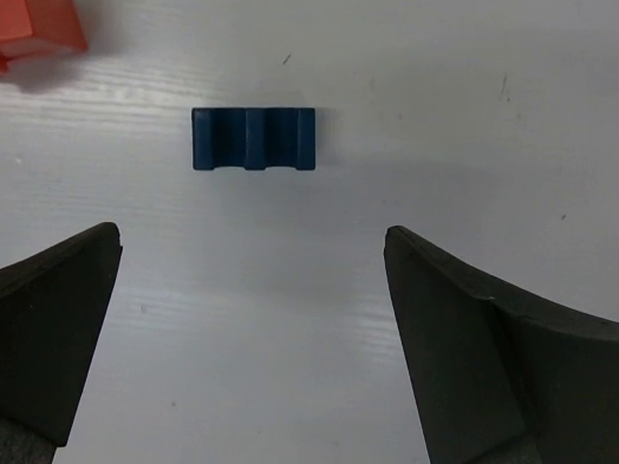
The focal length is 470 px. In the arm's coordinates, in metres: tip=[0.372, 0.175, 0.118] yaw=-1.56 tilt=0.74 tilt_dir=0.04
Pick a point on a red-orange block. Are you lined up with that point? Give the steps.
Red-orange block: pixel (12, 14)
Where the gripper would land if it went straight down: (264, 187)
Gap right in the picture ≈ -0.098 m
Gap up in the picture ≈ 0.079 m
Picture right, in the arm's axes = (cos(yaw), sin(yaw)) = (cos(-1.56), sin(-1.56)) = (0.011, -1.000)
Picture up, in the arm's axes = (-sin(yaw), cos(yaw)) = (1.000, 0.011)
Move = gap right × picture right + gap up × picture up = -0.098 × (0.011, -1.000) + 0.079 × (1.000, 0.011) = (0.078, 0.099) m
Goal = tip + move = (0.372, 0.175) + (0.078, 0.099) = (0.450, 0.274) m
Length of the move = √(0.078² + 0.099²) = 0.126 m
Lined up (within 0.02 m)? 0.126 ≥ 0.02, so no
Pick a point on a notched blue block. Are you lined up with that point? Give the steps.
Notched blue block: pixel (248, 138)
Where the gripper would land if it went straight down: (264, 187)
Gap right in the picture ≈ -0.007 m
Gap up in the picture ≈ 0.028 m
Picture right, in the arm's axes = (cos(yaw), sin(yaw)) = (cos(-1.56), sin(-1.56)) = (0.011, -1.000)
Picture up, in the arm's axes = (-sin(yaw), cos(yaw)) = (1.000, 0.011)
Move = gap right × picture right + gap up × picture up = -0.007 × (0.011, -1.000) + 0.028 × (1.000, 0.011) = (0.028, 0.007) m
Goal = tip + move = (0.372, 0.175) + (0.028, 0.007) = (0.400, 0.182) m
Length of the move = √(0.028² + 0.007²) = 0.029 m
Lined up (within 0.02 m)? 0.029 ≥ 0.02, so no
